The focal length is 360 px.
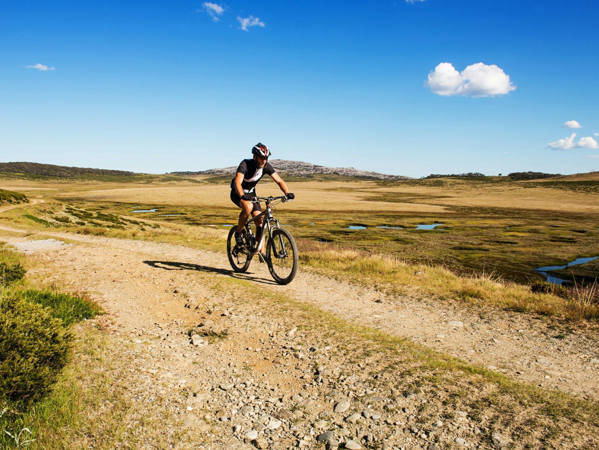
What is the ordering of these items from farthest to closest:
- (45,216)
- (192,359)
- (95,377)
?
(45,216)
(192,359)
(95,377)

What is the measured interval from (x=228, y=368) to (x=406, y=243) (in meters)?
29.1

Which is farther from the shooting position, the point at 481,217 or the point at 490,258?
the point at 481,217

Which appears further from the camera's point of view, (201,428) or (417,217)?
(417,217)

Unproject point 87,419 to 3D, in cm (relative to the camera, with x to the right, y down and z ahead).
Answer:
(-224, 205, 375)

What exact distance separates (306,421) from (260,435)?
54cm

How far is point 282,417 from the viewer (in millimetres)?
4065

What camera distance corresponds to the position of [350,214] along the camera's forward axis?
68318 millimetres

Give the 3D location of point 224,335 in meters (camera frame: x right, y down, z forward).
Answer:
(-1.32, 1.94, 6.35)

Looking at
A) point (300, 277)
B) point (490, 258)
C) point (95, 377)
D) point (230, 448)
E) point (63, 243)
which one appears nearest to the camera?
point (230, 448)

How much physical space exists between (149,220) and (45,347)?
43553 mm

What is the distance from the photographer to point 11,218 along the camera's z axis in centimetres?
2715

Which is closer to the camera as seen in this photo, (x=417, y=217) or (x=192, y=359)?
(x=192, y=359)

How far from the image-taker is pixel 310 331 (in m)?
6.44

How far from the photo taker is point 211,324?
6.73 meters

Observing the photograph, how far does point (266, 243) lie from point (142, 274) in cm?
379

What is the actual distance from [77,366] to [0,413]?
137 cm

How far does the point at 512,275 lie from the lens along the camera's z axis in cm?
2126

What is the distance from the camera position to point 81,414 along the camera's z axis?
380 centimetres

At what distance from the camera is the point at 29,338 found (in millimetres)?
3894

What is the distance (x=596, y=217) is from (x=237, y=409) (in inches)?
3014

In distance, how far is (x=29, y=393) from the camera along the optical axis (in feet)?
11.8

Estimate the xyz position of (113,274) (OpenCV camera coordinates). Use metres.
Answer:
(-5.37, 1.43, 10.31)
